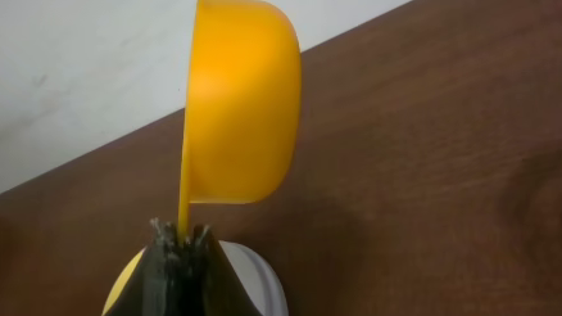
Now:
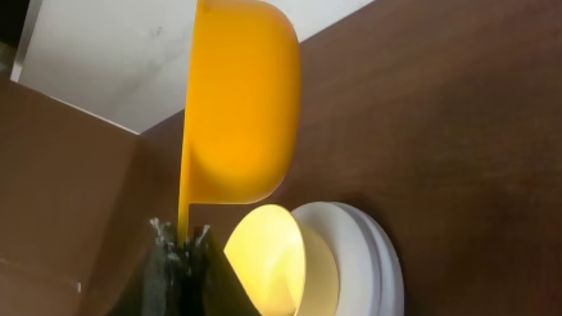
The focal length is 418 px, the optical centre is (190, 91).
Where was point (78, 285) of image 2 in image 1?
out of view
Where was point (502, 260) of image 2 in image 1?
[366, 274]
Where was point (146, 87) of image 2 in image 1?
[10, 143]
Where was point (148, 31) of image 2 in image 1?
[29, 78]
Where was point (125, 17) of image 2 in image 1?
[7, 60]
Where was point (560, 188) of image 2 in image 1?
[402, 211]
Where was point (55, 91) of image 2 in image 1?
out of view
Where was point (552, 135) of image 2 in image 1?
[393, 173]
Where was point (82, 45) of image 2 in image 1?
out of view
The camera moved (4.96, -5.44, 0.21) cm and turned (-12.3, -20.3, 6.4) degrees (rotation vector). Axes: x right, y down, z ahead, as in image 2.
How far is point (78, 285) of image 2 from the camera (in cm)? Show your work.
Same point in image 1: out of view, so can't triangulate
Depth: about 100.1 cm
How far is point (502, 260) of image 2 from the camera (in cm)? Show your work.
Same point in image 1: (366, 274)
Lens distortion: small
With the camera's turn undone = (366, 274) rotated by (12.3, 20.3, -6.4) degrees = (578, 174)
Disparity in y = 174 - 260 = -86 px
Pixels from centre = 174 - 91 = 83 px
Depth = (focal length * move down - pixels from centre * move ahead) / disparity = (418 * (-5.44) - 83 * 0.21) / (-86) = (-2273.92 - 17.43) / (-86) = -2291.35 / (-86) = 26.6 cm
